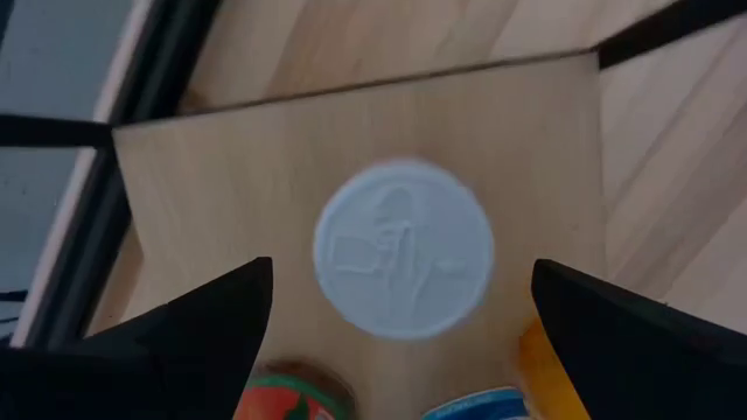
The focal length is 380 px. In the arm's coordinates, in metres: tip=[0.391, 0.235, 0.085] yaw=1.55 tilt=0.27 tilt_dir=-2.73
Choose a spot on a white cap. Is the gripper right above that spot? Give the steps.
White cap: at (403, 237)
Where the gripper would land: (411, 278)
Gap right in the image ≈ -0.001 m
Gap up in the image ≈ 0.018 m
Image right, in the arm's axes = (cos(yaw), sin(yaw)) = (cos(1.55), sin(1.55)) = (0.021, 1.000)
Image up, in the arm's axes = (-sin(yaw), cos(yaw)) = (-1.000, 0.021)
Move = gap right · image right + gap up · image up = -0.001 · (0.021, 1.000) + 0.018 · (-1.000, 0.021) = (-0.018, -0.001) m
Target = tip + move = (0.391, 0.235) + (-0.018, -0.001) = (0.373, 0.234) m
Distance to move = √((-0.018)² + (-0.001)²) = 0.018 m
Lined up (within 0.02 m)? 0.018 < 0.02, so yes
